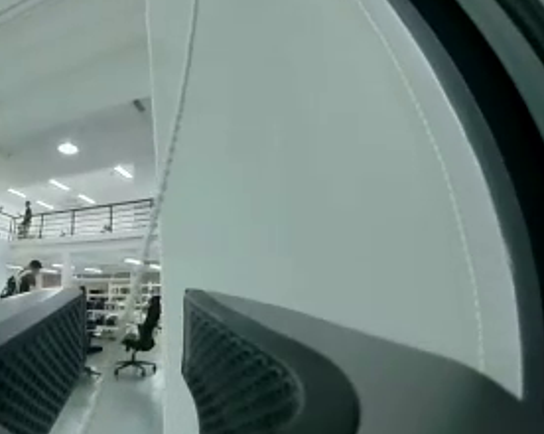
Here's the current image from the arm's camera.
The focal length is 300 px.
please estimate depth for point 267,34
[cm]
around 24.4 cm

Which is closer: point 269,338, point 75,66?
point 269,338

how far is it point 269,338 to point 77,14
[cm]
around 173.4 cm

What distance is point 255,30 from the camera at (cm)?
around 24.6 cm

What's the z-distance of point 259,4 from the camera (cm)?
around 25.1 cm

Give me the range from the camera to point 109,93. [cm]
around 147.4 cm

